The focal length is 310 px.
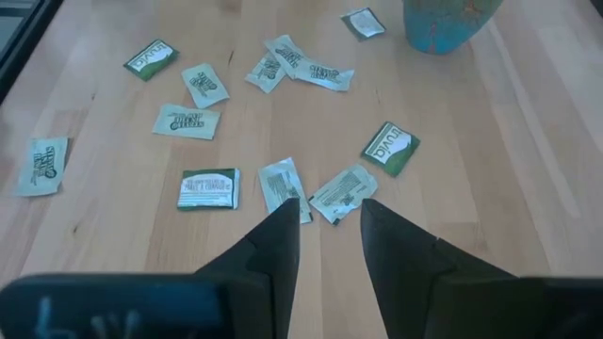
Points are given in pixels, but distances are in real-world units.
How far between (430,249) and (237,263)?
0.138ft

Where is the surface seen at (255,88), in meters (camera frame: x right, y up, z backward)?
(-0.050, 0.087, -0.332)

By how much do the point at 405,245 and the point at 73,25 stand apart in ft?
1.559

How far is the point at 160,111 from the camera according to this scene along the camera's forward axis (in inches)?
12.38

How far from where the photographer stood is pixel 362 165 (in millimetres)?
291

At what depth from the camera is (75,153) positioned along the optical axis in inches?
11.38

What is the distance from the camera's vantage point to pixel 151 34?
0.370 metres

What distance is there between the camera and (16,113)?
31.1 cm

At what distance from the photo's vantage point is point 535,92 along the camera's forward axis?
0.340 meters

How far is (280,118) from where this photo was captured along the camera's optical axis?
314 mm

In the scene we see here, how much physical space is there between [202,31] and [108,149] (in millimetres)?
182

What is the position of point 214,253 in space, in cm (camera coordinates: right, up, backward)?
(-7.1, -6.9, -24.8)

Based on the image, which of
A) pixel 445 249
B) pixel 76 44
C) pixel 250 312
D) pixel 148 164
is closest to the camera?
pixel 250 312

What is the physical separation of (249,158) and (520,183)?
10.14 inches

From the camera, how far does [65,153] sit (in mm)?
287

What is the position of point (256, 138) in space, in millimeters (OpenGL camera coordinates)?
(-44, 29, -302)

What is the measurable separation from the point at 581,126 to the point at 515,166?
100 millimetres

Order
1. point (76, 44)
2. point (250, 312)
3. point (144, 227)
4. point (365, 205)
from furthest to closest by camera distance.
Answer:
point (76, 44) > point (144, 227) > point (365, 205) > point (250, 312)

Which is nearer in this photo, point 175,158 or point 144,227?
point 144,227

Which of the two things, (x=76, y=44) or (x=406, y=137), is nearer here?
(x=406, y=137)

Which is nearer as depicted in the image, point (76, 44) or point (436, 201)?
point (436, 201)

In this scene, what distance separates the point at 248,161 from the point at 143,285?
0.848ft

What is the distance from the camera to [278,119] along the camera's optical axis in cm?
31.4
